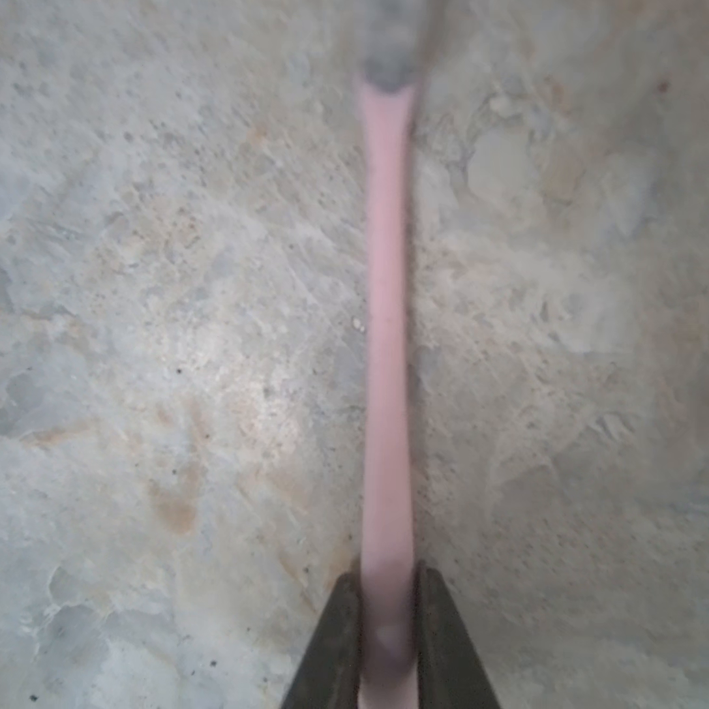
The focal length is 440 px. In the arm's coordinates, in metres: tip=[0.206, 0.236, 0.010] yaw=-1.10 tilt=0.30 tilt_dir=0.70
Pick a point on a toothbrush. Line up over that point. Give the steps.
Toothbrush: at (388, 334)
Spot straight below the gripper: (390, 582)
Gap right in the picture ≈ -0.001 m
Gap up in the picture ≈ 0.052 m
Picture right, in the arm's axes = (cos(yaw), sin(yaw)) = (cos(-1.10), sin(-1.10)) = (0.454, -0.891)
Picture up, in the arm's axes = (-sin(yaw), cos(yaw)) = (0.891, 0.454)
Move = gap right * picture right + gap up * picture up = -0.001 * (0.454, -0.891) + 0.052 * (0.891, 0.454) = (0.046, 0.024) m
Target = tip + move = (0.206, 0.236) + (0.046, 0.024) = (0.252, 0.260) m
Length of the move = sqrt(0.046^2 + 0.024^2) = 0.052 m
Lined up before the move (within 0.02 m)? 0.052 >= 0.02, so no
